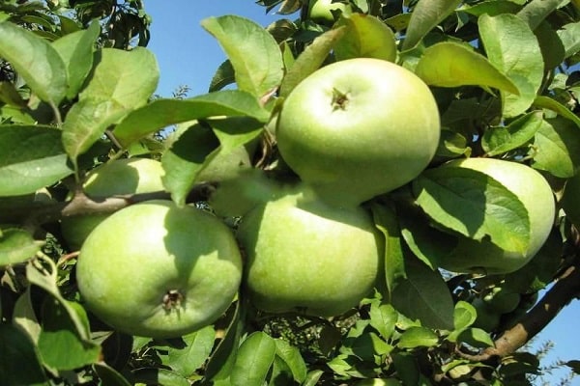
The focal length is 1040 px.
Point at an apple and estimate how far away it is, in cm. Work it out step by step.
Pixel: (159, 269)
Endpoints: (76, 275), (241, 263)
Apparent span = √((241 − 76)² + (275 − 263)²) = 165 px
True span ≈ 8.4 cm
Depth = focal length × true span / apparent span = 1040 × 8.4 / 165 = 52.9 cm
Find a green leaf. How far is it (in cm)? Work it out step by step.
Pixel: (188, 113)
Endpoints: (115, 128), (256, 99)
Apparent span = √((256 − 115)² + (128 − 99)²) = 144 px
True span ≈ 7.2 cm
Depth = focal length × true span / apparent span = 1040 × 7.2 / 144 = 52.0 cm
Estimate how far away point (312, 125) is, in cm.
52.6
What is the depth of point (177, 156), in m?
0.531
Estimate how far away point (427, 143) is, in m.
0.531
